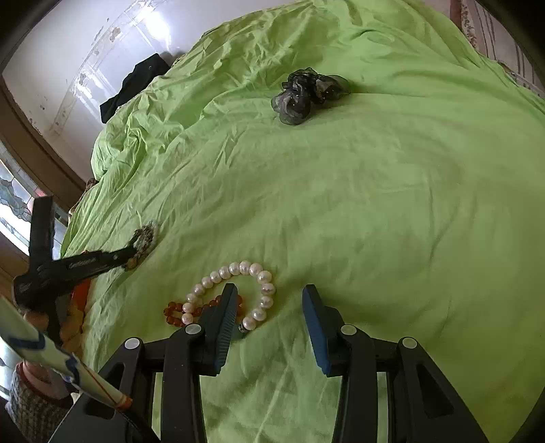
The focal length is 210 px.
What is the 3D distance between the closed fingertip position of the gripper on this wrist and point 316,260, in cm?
3.5

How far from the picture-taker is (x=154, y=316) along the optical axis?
160 mm

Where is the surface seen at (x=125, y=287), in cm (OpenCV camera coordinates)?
(-17.1, 6.3, 20.1)

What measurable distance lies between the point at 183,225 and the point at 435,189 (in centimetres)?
23.3

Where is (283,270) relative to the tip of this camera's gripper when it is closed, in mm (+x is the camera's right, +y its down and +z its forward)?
(8, -13, 8)

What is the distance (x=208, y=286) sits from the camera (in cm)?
15.5

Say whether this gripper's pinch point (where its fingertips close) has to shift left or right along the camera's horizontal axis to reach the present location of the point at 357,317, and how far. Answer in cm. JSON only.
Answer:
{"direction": "right", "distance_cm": 4.6}

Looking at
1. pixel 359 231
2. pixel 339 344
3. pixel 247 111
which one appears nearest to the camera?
pixel 339 344

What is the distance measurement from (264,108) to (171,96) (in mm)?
238

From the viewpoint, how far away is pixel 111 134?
1.466 feet

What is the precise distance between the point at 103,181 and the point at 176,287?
524 millimetres

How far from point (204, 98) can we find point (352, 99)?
282mm

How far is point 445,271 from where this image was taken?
8.4 centimetres

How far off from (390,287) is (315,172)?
0.12m

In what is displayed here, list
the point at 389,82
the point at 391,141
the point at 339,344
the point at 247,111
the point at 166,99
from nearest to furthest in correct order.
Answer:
the point at 339,344 < the point at 391,141 < the point at 389,82 < the point at 247,111 < the point at 166,99

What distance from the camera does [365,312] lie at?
98 millimetres

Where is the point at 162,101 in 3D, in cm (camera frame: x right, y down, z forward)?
(-24.5, -30.7, 36.1)

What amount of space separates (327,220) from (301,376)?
0.10 meters

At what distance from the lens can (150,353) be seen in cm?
6.4

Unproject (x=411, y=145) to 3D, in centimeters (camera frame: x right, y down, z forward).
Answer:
(12.2, -7.7, 13.7)

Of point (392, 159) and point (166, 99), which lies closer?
point (392, 159)

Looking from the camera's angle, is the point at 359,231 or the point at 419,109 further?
the point at 419,109

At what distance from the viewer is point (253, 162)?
221 mm

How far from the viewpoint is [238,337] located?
123mm

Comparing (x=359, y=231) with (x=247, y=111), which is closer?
(x=359, y=231)

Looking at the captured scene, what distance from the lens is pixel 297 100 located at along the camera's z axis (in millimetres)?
215

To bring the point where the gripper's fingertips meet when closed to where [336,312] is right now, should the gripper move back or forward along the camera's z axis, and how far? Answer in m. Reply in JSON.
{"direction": "back", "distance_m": 0.039}
